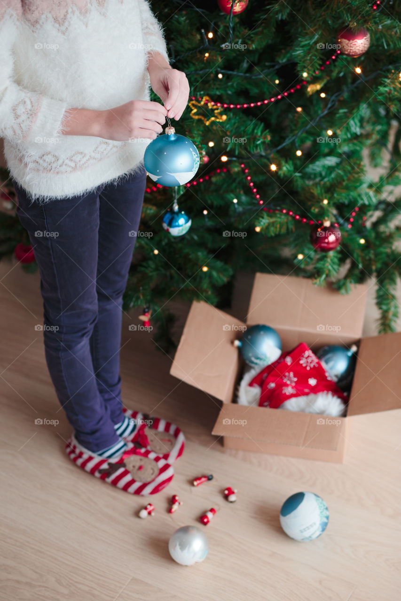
Quick check: width of the red and white striped slipper located at column 124, row 468 (m)? Digits only. 0.10
How long is the open box flap located at column 279, row 427, as best you can tell (m)? Digits only. 0.27
Please work out how wide the silver ball ornament located at column 188, row 545 is. Report lengths in m. Digits only. 0.08
What's the distance from my viewpoint to the navy blue jeans located at column 86, row 297 (m)? Digits only. 1.55
In this picture, how far from the camera is the hanging blue bauble located at column 171, row 159 (m)? Digits only. 1.38
Measured side to side, is the hanging blue bauble located at column 171, row 159 larger than 0.2 m? Reply YES or NO. NO
